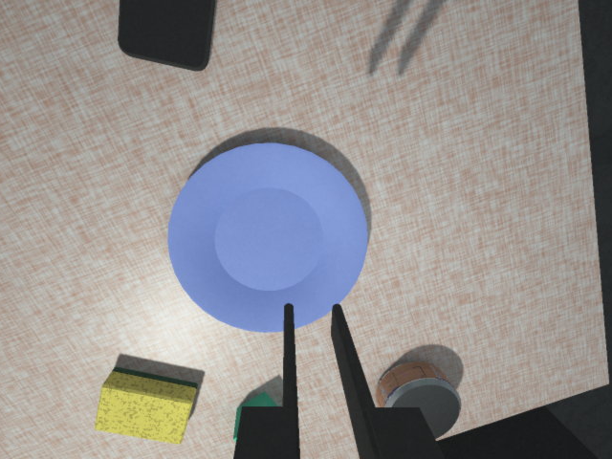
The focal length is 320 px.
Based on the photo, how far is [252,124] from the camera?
27.8cm

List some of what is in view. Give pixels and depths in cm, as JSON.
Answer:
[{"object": "sponge", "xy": [144, 405], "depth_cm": 31.4}, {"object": "can", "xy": [422, 393], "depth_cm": 33.7}, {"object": "plate", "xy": [267, 236], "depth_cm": 30.4}]

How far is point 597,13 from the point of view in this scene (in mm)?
1180

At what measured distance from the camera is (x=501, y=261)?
344 millimetres

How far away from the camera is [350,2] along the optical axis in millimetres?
261

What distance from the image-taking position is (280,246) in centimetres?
30.8

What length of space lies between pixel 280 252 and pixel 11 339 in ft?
0.948

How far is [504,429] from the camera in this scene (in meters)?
0.578

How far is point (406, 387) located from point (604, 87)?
1532mm

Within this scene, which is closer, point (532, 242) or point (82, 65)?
point (82, 65)

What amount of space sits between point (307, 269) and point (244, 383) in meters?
0.154

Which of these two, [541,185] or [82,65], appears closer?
[82,65]

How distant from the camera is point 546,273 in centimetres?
35.4

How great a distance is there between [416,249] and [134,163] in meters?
0.281

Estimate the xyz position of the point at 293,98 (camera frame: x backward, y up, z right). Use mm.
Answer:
(-276, 113, -12)

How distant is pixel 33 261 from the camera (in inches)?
11.38

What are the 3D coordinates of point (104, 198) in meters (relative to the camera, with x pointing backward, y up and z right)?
(-0.281, 0.028, -0.184)
